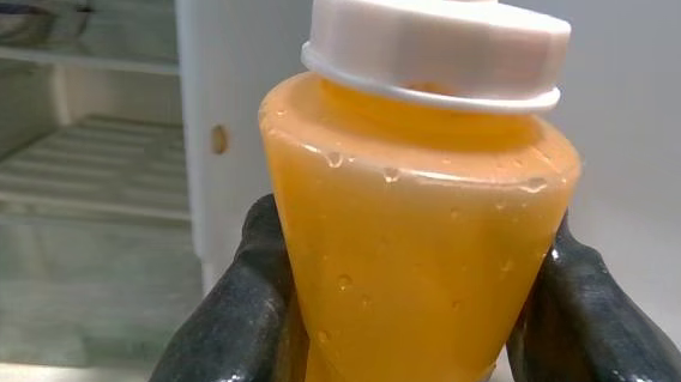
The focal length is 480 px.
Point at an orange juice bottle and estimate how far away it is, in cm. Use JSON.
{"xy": [423, 181], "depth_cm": 5.5}
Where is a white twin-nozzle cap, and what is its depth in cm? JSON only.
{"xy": [404, 38], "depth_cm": 5.7}
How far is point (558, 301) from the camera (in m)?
0.066
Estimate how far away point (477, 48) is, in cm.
5.7
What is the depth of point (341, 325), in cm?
6.9
